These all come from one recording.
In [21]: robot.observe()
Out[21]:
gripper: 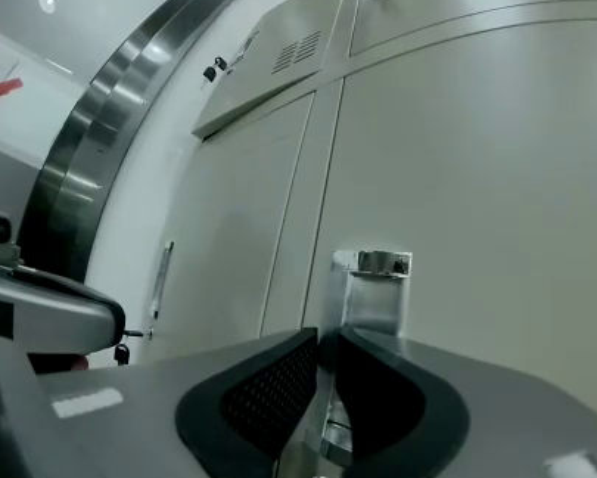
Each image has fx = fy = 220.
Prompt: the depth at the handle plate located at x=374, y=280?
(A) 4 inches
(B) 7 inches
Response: A

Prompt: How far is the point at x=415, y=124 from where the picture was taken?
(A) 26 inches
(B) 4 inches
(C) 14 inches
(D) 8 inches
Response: B

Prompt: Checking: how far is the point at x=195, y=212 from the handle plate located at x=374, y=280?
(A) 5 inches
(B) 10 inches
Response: B

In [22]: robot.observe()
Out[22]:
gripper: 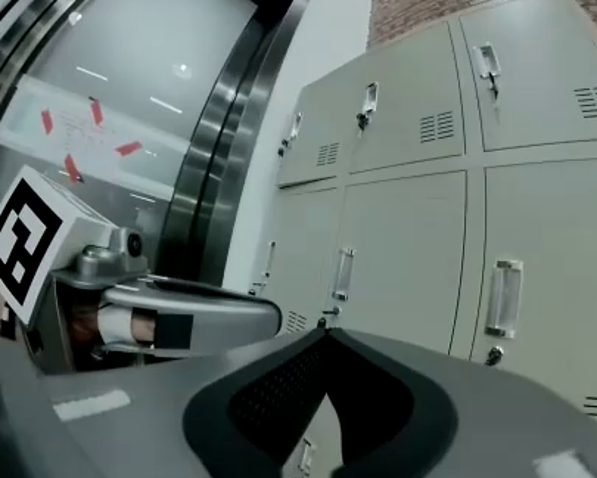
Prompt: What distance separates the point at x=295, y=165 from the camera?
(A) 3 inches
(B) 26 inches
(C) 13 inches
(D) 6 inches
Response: B

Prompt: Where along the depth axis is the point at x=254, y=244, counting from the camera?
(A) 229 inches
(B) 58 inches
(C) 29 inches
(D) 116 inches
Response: C

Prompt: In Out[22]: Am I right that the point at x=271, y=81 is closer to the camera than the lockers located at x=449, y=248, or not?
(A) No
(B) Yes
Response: A

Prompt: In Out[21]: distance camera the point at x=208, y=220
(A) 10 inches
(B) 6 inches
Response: A

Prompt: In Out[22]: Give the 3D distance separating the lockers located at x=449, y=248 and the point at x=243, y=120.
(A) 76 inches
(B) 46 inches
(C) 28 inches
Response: C

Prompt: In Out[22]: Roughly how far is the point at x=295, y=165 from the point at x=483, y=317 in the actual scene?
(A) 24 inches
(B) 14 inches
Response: A

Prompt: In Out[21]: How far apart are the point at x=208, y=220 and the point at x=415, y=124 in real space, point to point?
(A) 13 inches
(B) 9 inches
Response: B

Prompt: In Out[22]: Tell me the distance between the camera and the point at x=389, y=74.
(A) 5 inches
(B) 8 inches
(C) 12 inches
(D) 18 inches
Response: D

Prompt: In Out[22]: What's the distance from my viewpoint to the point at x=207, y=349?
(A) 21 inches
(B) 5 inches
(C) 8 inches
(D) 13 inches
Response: B

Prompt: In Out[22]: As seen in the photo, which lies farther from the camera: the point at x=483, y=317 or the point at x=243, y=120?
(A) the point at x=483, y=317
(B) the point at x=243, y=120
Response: B

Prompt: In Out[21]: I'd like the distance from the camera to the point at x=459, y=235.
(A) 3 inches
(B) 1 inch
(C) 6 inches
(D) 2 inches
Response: A

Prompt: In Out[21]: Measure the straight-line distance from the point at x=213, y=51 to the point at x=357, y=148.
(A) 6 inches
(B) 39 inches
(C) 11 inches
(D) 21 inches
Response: D

